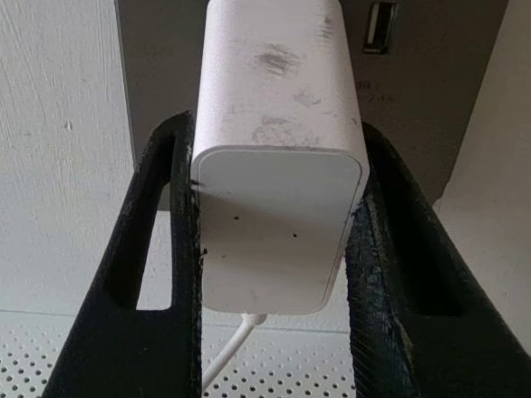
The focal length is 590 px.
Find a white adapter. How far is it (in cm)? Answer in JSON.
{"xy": [281, 153], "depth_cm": 9.9}
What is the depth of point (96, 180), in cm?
18.6
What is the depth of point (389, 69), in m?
0.141
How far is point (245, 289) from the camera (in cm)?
13.0
